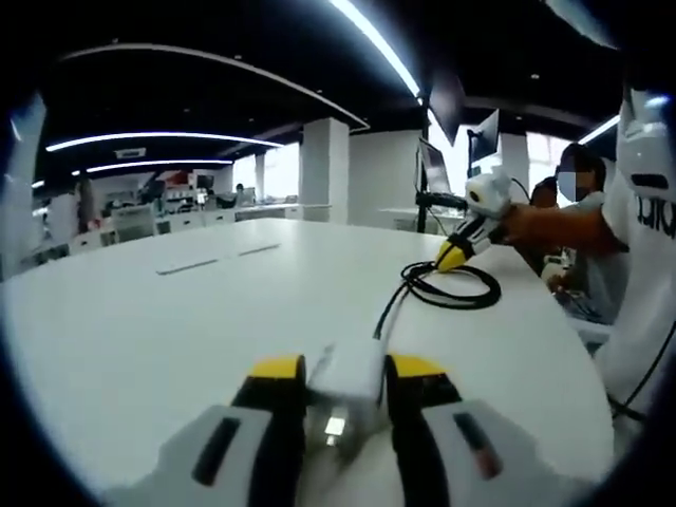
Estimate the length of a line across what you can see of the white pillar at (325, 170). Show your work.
Real size ≈ 104.6 cm
Edges: (300, 170), (348, 171)
Apparent size = √((348 − 300)² + (171 − 170)²) = 48 px
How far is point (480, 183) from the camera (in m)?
0.295
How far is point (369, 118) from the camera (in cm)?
427.9
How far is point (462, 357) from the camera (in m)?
0.147
